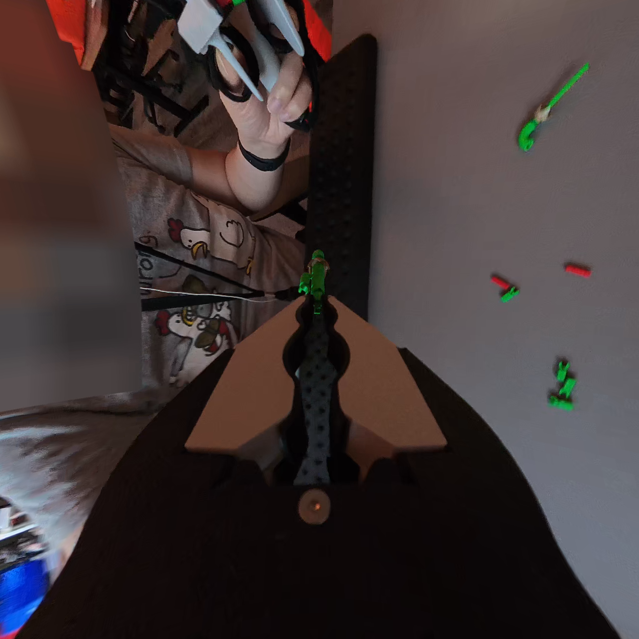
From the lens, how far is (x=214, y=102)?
206.3 cm

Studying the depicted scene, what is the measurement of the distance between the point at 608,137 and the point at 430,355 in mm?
222

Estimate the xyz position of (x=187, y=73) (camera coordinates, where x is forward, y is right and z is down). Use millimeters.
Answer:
(2360, -1165, -2170)

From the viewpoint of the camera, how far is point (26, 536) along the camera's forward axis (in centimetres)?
160.9

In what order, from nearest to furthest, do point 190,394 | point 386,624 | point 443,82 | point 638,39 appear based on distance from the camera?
point 386,624, point 190,394, point 638,39, point 443,82

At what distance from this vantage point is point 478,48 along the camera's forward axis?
270mm

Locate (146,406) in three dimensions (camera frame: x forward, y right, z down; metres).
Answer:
(0.337, -0.217, 0.109)

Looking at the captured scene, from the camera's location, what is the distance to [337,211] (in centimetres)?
34.5

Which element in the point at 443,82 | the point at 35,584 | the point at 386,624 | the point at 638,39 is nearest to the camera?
the point at 386,624

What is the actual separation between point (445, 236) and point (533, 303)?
0.10m

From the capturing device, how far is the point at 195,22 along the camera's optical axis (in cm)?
15.0

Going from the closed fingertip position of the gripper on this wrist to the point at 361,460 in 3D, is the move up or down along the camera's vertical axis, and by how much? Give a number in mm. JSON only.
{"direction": "down", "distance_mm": 52}

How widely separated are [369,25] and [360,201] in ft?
0.80

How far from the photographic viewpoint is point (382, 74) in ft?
1.11

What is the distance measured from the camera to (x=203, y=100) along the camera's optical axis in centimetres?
210.8

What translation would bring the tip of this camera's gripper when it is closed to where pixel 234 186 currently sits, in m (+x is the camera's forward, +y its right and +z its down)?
(0.301, -0.142, -0.211)

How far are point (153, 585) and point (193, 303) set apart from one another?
1.128ft

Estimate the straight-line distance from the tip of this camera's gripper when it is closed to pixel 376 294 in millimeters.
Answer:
188

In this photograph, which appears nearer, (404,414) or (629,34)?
(404,414)

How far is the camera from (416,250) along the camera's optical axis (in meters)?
0.30

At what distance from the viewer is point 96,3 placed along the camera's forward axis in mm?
1598

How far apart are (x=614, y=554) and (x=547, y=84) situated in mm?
376

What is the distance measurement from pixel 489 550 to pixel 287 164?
651mm

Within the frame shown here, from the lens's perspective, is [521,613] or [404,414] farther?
[404,414]

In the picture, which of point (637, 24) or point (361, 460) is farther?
point (637, 24)

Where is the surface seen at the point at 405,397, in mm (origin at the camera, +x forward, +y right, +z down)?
(77, 24, 22)

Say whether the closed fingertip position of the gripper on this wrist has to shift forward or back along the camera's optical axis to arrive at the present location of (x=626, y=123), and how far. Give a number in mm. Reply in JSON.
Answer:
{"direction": "forward", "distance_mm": 49}
